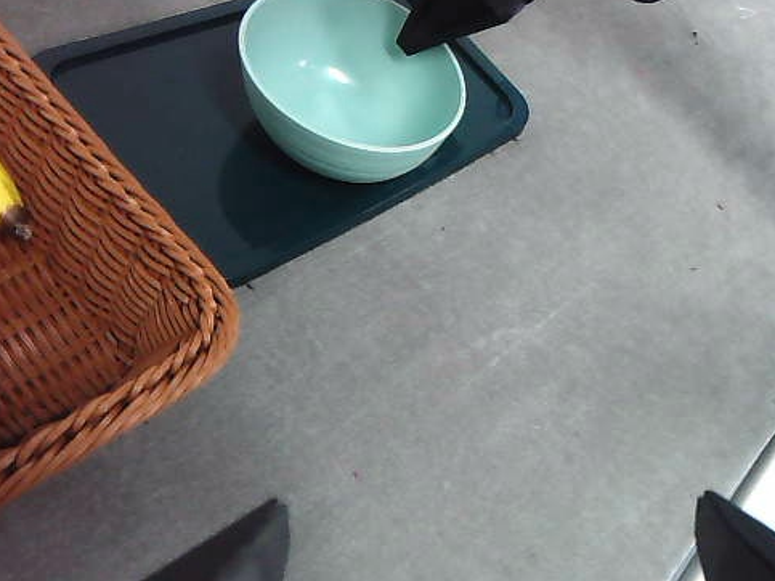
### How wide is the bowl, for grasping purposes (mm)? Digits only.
120

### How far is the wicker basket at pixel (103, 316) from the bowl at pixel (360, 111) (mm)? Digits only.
200

